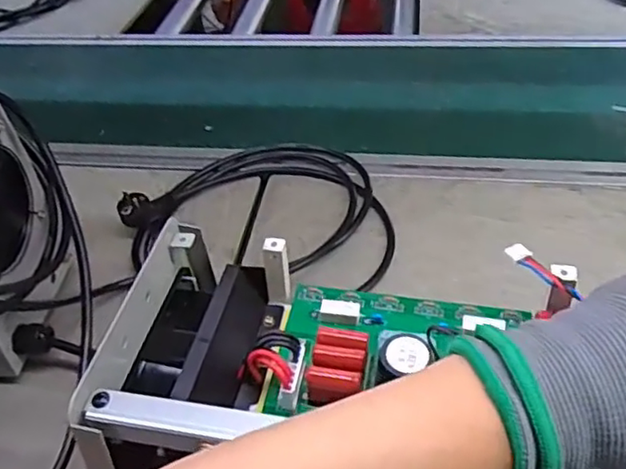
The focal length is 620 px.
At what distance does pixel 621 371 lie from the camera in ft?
0.692

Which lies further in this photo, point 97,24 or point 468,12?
point 97,24

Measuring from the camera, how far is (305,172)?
2.537ft

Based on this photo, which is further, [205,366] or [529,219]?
[529,219]

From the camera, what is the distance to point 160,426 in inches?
11.52

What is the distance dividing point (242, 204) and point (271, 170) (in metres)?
0.070

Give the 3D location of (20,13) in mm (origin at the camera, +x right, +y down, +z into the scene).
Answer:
(-605, -457, 1231)

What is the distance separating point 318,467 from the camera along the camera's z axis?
0.206m

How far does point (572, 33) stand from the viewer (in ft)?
3.342

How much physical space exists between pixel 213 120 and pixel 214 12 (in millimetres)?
1302

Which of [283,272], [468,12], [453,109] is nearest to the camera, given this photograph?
[283,272]

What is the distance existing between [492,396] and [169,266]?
197 millimetres

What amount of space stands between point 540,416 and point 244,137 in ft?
2.297

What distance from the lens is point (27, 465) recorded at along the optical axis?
1.909ft

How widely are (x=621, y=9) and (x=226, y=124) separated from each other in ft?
2.398

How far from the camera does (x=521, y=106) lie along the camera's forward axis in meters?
0.867

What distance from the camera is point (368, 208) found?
0.700m

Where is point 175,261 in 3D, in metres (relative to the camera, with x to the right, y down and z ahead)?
(-0.079, 0.015, 0.354)

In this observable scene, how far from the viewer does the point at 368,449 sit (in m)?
0.205

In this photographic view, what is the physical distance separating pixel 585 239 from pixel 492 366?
503 millimetres

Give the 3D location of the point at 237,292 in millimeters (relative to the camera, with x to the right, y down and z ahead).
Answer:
(-43, 33, 349)

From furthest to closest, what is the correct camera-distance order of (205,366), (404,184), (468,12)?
1. (468,12)
2. (404,184)
3. (205,366)

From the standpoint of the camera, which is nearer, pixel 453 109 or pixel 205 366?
pixel 205 366
